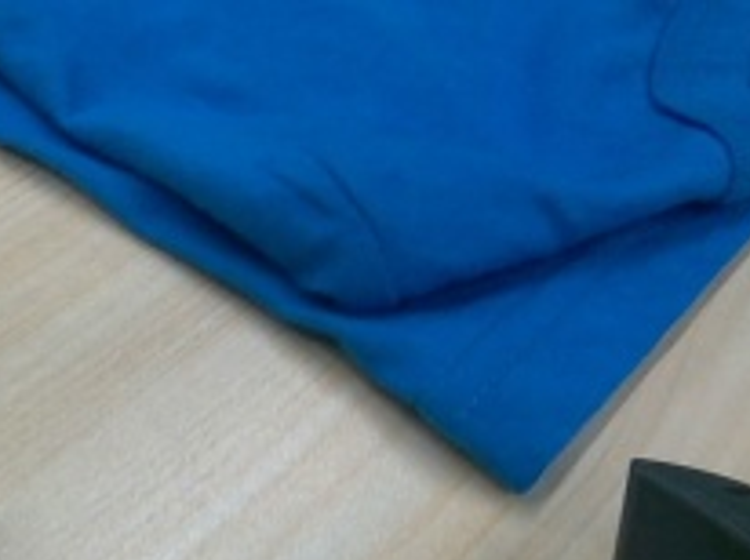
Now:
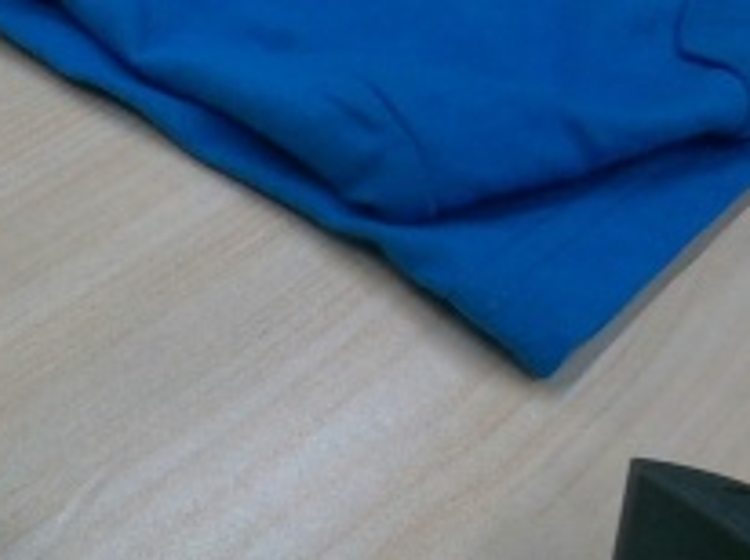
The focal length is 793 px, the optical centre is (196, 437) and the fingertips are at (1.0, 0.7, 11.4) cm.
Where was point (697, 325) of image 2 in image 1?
[681, 420]
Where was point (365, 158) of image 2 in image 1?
[319, 244]
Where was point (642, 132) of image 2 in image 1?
[619, 206]
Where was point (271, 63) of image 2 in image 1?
[215, 126]
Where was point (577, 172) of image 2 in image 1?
[549, 251]
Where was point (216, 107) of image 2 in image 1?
[156, 180]
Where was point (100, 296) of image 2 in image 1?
[30, 403]
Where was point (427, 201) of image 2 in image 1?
[388, 291]
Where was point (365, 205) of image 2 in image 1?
[321, 295]
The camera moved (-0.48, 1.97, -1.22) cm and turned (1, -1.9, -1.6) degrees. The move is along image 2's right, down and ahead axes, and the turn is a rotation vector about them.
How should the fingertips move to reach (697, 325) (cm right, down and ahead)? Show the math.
Same point in image 1: (681, 420)
Lens distortion: small
With the camera's turn undone = (681, 420) rotated by (-1, 1.9, 1.6) degrees = (718, 448)
Shift in y = 448 - 325 = 123 px
Pixels from centre = 448 - 437 = 11 px
Depth = (focal length * move down - pixels from centre * move ahead) / shift = (793 * 1.97 - 11 * (-1.22)) / 123 = (1562.21 - (-13.42)) / 123 = 1575.63 / 123 = 12.8 cm
Right of the camera = (x - centre x) * depth / focal length = (697 - 196) * 12.8 / 793 = 8.1 cm
Down from the camera = (y - centre y) * depth / focal length = (325 - 437) * 12.8 / 793 = -1.8 cm
Offset = (right, down, depth) - fingertips = (8.1, -1.8, 12.8) - (1.0, 0.7, 11.4) = (7.1, -2.5, 1.4) cm
Between the fingers? no
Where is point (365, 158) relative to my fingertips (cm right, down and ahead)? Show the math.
Same point in image 1: (319, 244)
Lens distortion: small
With the camera's turn undone = (319, 244) rotated by (-1, 1.9, 1.6) degrees = (351, 261)
Shift in y = 261 - 158 = 103 px
Pixels from centre = 261 - 437 = -176 px
Depth = (focal length * move down - pixels from centre * move ahead) / shift = (793 * 1.97 - (-176) * (-1.22)) / 103 = (1562.21 - 214.72) / 103 = 1347.49 / 103 = 13.1 cm
Right of the camera = (x - centre x) * depth / focal length = (365 - 196) * 13.1 / 793 = 2.8 cm
Down from the camera = (y - centre y) * depth / focal length = (158 - 437) * 13.1 / 793 = -4.6 cm
Offset = (right, down, depth) - fingertips = (2.8, -4.6, 13.1) - (1.0, 0.7, 11.4) = (1.8, -5.3, 1.7) cm
Between the fingers? no
